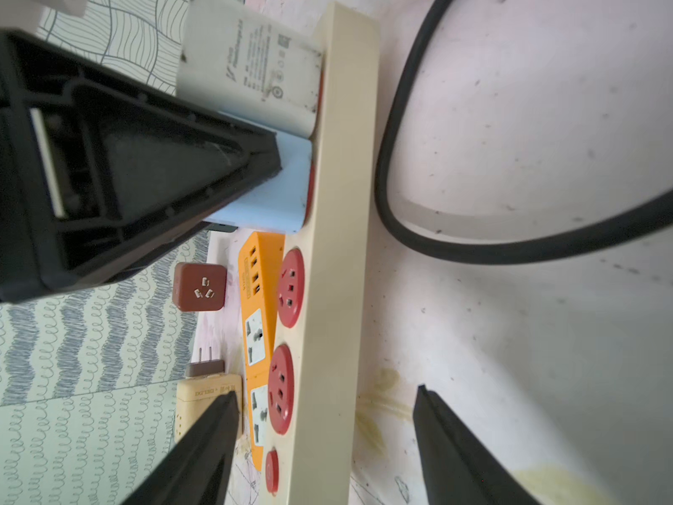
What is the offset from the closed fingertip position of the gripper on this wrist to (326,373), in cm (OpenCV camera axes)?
(0.0, 0.1, 3.1)

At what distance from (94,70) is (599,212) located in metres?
0.162

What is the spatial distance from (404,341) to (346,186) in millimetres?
78

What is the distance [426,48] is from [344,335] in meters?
0.142

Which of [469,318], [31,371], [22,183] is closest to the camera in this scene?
[22,183]

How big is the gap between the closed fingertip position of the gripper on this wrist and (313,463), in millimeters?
45

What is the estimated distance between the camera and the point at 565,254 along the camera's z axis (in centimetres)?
9.7

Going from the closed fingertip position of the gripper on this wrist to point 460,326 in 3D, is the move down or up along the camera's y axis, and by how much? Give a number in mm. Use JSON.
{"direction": "up", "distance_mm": 19}

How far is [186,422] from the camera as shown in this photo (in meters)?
0.265

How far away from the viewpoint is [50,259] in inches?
2.78

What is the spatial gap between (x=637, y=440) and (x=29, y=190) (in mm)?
175

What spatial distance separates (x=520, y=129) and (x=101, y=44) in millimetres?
527

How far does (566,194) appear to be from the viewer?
9.9cm

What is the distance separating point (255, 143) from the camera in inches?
4.37

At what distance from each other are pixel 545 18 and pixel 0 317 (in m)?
0.648

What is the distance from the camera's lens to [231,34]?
0.371 feet

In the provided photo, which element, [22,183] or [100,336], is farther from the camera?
[100,336]

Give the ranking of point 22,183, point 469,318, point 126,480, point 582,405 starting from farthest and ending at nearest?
point 126,480, point 469,318, point 582,405, point 22,183

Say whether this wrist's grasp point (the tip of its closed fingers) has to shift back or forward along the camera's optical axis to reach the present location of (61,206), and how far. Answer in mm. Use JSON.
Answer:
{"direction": "back", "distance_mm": 23}

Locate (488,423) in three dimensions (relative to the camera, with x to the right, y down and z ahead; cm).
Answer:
(5.8, 6.1, 11.3)

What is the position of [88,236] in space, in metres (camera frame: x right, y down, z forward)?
(-0.073, -0.004, 0.079)

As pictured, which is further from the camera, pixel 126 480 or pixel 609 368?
pixel 126 480

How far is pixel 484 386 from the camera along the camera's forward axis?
11.5 cm

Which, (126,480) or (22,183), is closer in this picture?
(22,183)

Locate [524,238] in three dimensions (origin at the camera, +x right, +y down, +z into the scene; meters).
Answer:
(0.069, -0.005, 0.108)

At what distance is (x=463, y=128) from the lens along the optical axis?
0.129 m

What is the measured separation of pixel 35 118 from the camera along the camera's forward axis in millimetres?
72
